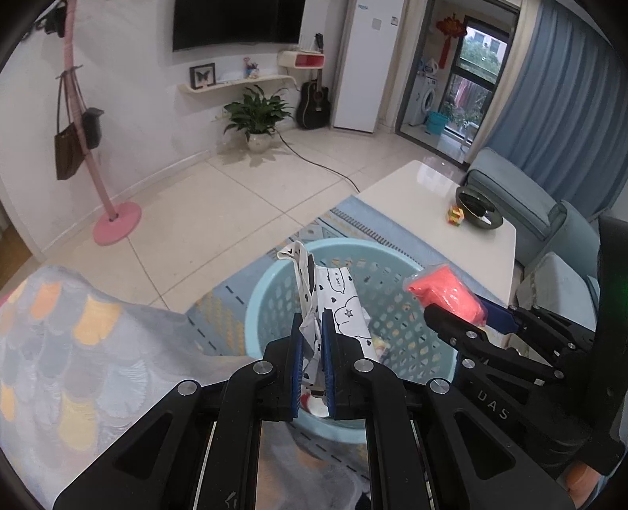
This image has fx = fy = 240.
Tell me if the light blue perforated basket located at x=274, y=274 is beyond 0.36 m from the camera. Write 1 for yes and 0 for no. 0
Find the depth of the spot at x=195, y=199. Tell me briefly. About 1.32 m from the camera.
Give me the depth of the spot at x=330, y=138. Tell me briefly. 2.09 m, roughly.
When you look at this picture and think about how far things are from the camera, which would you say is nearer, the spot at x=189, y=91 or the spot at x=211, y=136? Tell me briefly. The spot at x=189, y=91 is closer to the camera.
